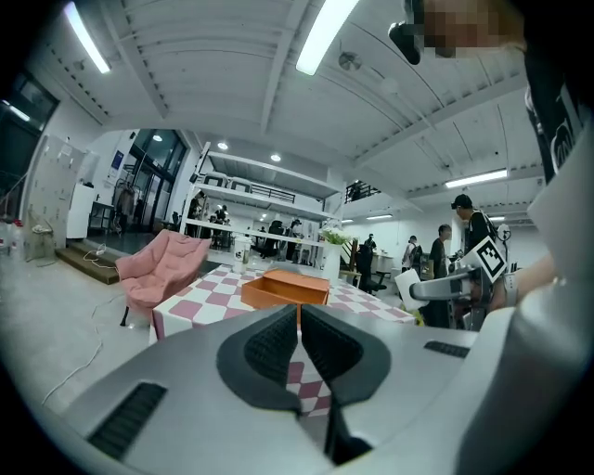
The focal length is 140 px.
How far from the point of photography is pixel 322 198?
254.7 cm

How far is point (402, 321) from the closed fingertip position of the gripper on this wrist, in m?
0.496

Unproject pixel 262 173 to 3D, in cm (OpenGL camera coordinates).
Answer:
(-50.2, 90.0, -187.0)

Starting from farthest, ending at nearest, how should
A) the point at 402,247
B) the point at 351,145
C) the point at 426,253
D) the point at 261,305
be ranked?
the point at 402,247, the point at 426,253, the point at 351,145, the point at 261,305

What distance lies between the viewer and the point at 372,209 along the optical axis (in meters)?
5.085

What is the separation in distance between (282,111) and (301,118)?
313 millimetres

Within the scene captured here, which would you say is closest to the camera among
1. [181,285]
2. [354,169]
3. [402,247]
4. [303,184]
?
[181,285]

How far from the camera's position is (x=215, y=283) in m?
0.484

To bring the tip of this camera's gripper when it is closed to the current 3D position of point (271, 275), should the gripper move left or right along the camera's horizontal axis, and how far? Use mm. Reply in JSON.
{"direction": "left", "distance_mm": 107}

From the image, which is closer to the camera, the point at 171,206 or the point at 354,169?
the point at 354,169

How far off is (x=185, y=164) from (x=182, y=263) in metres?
7.022

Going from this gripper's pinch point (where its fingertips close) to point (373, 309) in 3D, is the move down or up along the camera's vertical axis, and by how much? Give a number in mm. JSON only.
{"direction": "down", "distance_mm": 233}

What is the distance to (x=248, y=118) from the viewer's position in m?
1.901

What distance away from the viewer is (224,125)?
1897 mm

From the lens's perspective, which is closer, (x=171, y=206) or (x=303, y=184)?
(x=303, y=184)

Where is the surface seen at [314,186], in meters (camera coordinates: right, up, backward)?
(0.249, 0.762, -2.015)

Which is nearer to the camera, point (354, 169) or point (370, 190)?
point (354, 169)

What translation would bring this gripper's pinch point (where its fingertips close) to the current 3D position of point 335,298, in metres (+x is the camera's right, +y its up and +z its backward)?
(0.156, -0.212, -0.455)

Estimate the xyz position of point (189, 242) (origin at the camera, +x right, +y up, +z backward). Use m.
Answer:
(-1.124, -0.060, -1.256)

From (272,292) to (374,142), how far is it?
9.303ft

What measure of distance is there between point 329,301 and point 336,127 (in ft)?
8.398

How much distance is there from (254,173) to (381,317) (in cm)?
213.2

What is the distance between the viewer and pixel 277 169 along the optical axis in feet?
5.433

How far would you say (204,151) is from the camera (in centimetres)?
135.1

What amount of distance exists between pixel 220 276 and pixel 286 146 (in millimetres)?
2514

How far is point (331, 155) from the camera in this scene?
254.2cm

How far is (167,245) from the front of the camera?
1165 millimetres
